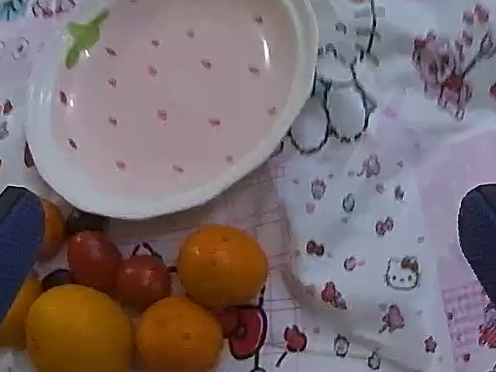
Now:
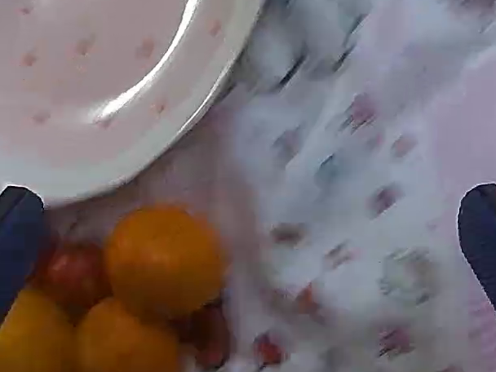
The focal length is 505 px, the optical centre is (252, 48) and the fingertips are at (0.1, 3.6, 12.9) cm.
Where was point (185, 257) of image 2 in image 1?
[243, 258]
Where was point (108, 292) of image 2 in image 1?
[168, 292]
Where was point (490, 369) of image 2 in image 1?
[465, 343]
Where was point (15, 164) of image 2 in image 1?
[98, 195]
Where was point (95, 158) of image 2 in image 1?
[170, 193]
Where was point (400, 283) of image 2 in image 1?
[395, 277]
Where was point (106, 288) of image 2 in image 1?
[168, 289]
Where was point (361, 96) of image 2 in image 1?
[372, 158]
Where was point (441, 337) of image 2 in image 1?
[425, 314]
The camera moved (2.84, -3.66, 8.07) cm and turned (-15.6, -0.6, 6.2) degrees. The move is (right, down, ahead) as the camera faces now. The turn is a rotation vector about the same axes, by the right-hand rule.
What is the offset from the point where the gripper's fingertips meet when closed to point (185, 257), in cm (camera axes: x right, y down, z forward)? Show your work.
Same point in image 1: (243, 258)
Lens distortion: significant, but it mostly cancels in the depth
With the camera's turn undone = (243, 258) rotated by (15.6, 0.6, -6.2) degrees = (263, 110)
Disparity in y = 110 - 257 = -147 px
Pixels from centre = 110 - 48 = 62 px
Depth = (focal length * move down - pixels from centre * move ahead) / disparity = (505 * (-3.66) - 62 * 8.07) / (-147) = (-1848.3 - 500.34) / (-147) = -2348.64 / (-147) = 16.0 cm
Right of the camera ≈ -2.3 cm
Down from the camera ≈ 7.1 cm
From the fingertips = (right, down, depth) - fingertips = (-2.3, 7.1, 16.0) - (0.1, 3.6, 12.9) = (-2.4, 3.5, 3.1) cm
Is that point where the fingertips would close? no
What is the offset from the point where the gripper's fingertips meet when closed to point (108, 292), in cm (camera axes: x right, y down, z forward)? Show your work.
Same point in image 1: (168, 292)
Lens distortion: significant, but it mostly cancels in the depth
With the camera's turn undone = (168, 292) rotated by (15.6, 0.6, -6.2) degrees = (198, 145)
Disparity in y = 145 - 292 = -147 px
Pixels from centre = 145 - 48 = 97 px
Depth = (focal length * move down - pixels from centre * move ahead) / disparity = (505 * (-3.66) - 97 * 8.07) / (-147) = (-1848.3 - 782.79) / (-147) = -2631.09 / (-147) = 17.9 cm
Right of the camera ≈ -5.8 cm
Down from the camera ≈ 9.8 cm
From the fingertips = (right, down, depth) - fingertips = (-5.8, 9.8, 17.9) - (0.1, 3.6, 12.9) = (-5.9, 6.2, 5.0) cm
Is that point where the fingertips would close? no
